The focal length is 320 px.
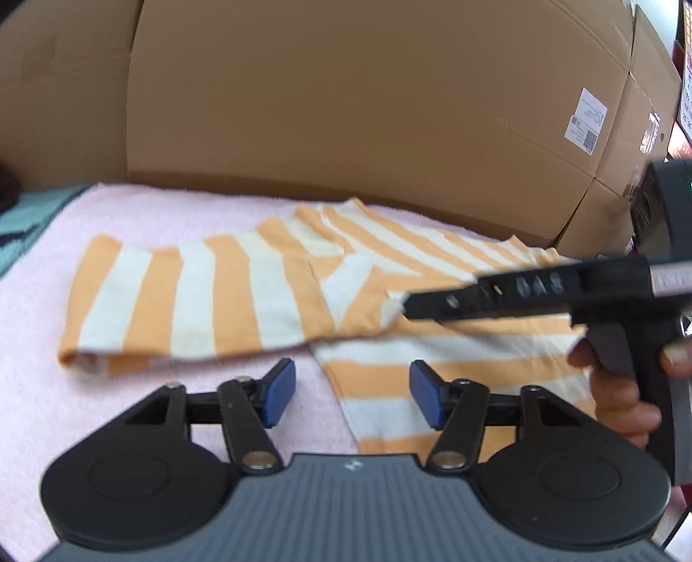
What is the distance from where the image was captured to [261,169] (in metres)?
0.343

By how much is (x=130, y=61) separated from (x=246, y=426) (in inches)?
14.95

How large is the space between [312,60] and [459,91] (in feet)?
0.553

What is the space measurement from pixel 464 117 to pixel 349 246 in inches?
8.58

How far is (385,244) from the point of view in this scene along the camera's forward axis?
306 mm

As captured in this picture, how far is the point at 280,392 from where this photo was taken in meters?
0.119

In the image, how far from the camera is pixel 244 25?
0.753 feet

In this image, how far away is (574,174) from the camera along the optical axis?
0.395 meters

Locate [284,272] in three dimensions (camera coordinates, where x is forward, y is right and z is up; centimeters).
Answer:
(20.6, -4.6, 0.9)

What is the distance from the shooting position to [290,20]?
0.776 ft

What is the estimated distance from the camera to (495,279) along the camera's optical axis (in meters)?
0.169

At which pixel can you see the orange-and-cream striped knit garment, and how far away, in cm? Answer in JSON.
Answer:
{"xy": [242, 294], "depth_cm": 17.9}

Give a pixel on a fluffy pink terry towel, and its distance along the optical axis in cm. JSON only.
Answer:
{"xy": [143, 208], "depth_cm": 27.3}

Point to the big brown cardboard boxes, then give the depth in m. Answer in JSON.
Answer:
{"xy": [346, 108], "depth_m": 0.311}

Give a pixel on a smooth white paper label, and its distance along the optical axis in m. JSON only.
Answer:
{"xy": [585, 121], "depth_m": 0.339}

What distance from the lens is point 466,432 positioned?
0.070 metres

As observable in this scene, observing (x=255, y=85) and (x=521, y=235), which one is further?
(x=521, y=235)

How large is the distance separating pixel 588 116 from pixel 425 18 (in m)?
0.286

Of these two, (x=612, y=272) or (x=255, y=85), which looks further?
(x=255, y=85)

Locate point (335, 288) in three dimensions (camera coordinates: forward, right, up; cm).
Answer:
(21.5, -1.3, -0.2)

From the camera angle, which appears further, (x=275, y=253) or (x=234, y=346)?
(x=275, y=253)
